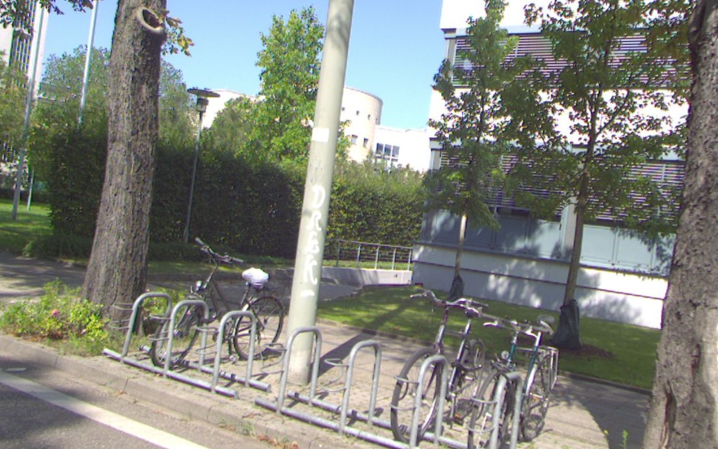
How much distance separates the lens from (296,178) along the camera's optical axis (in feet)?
72.7

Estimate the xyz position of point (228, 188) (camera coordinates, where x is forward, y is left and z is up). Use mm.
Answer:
(20020, 3754, 1005)

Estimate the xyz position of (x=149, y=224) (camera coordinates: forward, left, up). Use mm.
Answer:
(7716, 2318, 2)

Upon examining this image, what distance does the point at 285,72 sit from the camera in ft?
106

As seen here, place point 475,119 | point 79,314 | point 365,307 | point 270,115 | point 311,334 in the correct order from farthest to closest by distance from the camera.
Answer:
point 270,115 > point 475,119 > point 365,307 > point 79,314 > point 311,334

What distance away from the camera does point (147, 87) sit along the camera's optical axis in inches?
299

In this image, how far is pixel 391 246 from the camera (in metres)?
27.9

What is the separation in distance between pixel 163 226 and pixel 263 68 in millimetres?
15346

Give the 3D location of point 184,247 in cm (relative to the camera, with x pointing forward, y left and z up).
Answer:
(1841, 461, -59)

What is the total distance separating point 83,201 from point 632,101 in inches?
488

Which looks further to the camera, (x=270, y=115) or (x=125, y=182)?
(x=270, y=115)

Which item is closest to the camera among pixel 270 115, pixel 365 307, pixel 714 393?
pixel 714 393

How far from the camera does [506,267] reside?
701 inches

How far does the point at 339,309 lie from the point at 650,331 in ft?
22.1

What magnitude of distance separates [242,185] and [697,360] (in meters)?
17.2

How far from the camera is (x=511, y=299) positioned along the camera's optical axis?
17.7 meters

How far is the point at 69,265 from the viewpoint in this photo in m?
14.4

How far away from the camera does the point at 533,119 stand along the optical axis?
1025cm

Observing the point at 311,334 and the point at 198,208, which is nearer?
the point at 311,334

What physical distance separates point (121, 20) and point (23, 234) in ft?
44.4

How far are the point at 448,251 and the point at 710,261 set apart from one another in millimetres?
14689

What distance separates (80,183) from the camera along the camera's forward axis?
1634cm

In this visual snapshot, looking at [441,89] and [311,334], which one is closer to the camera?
[311,334]
